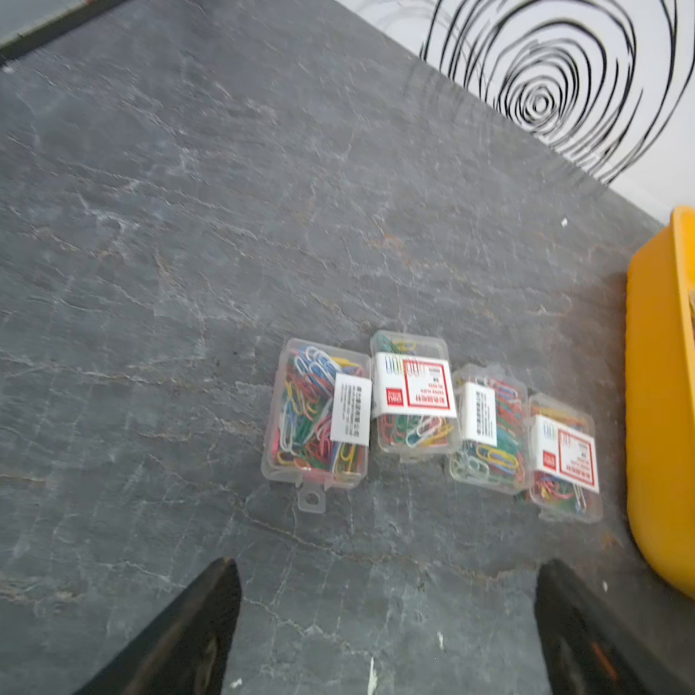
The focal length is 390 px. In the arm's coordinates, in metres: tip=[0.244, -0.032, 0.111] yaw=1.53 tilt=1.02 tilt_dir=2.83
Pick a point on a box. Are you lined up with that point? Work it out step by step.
Box: at (413, 398)
Going straight down, the gripper lands at: (292, 572)
Gap right in the image ≈ 0.055 m
Gap up in the image ≈ 0.083 m
Image right, in the arm's axes = (cos(yaw), sin(yaw)) = (cos(1.53), sin(1.53)) = (0.041, 0.999)
Image up, in the arm's axes = (-sin(yaw), cos(yaw)) = (-0.999, 0.041)
Move = gap right × image right + gap up × image up = 0.055 × (0.041, 0.999) + 0.083 × (-0.999, 0.041) = (-0.081, 0.058) m
New position = tip + move = (0.244, -0.032) + (-0.081, 0.058) = (0.163, 0.026) m
Length of the move = √((-0.081)² + 0.058²) = 0.100 m
Lined up (within 0.02 m)? 0.100 ≥ 0.02, so no
